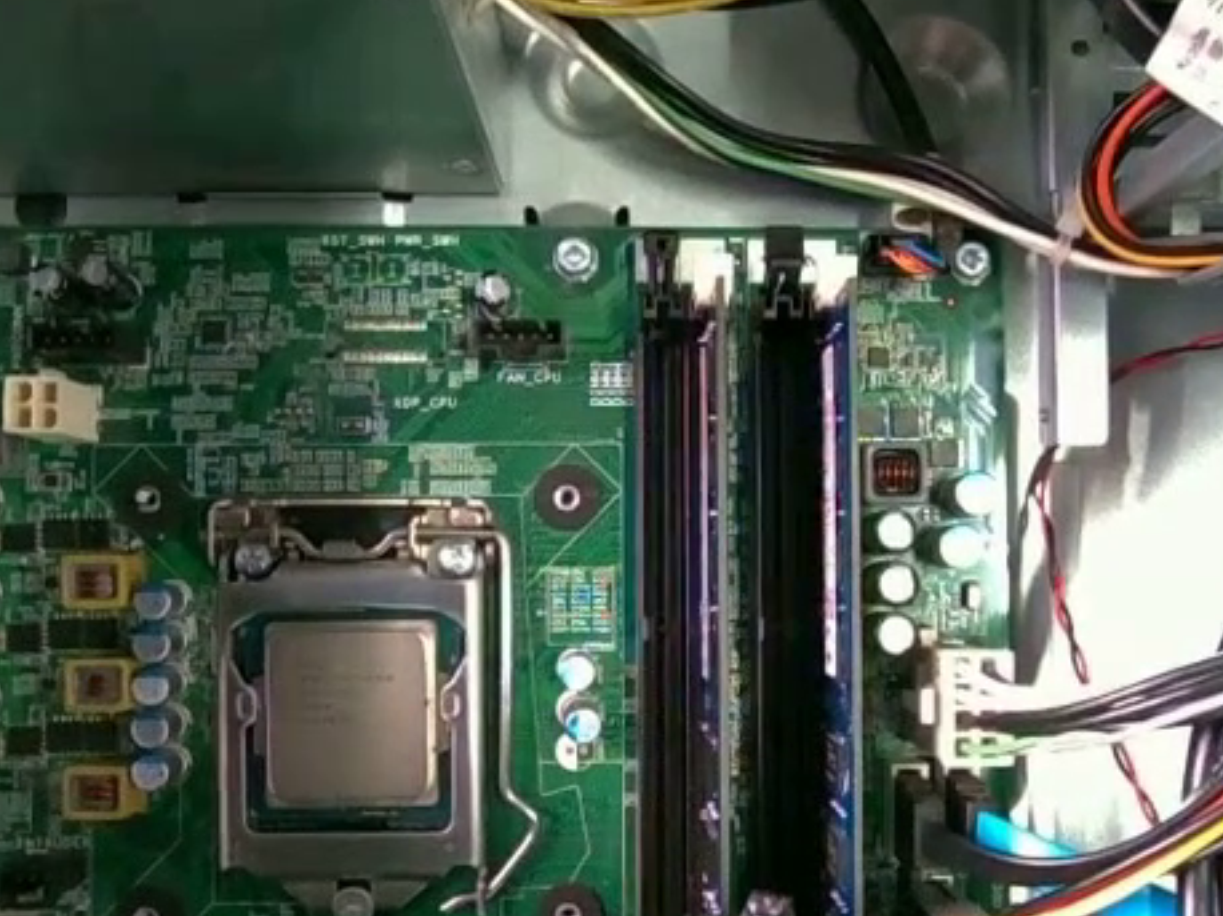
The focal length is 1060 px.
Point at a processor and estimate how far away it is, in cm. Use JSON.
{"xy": [351, 725], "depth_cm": 18.4}
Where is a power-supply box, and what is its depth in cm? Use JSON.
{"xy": [134, 41], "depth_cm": 14.2}
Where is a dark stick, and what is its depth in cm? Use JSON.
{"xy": [711, 618], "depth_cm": 18.6}
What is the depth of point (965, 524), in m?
0.188
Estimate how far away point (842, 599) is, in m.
0.172
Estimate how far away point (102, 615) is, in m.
0.189
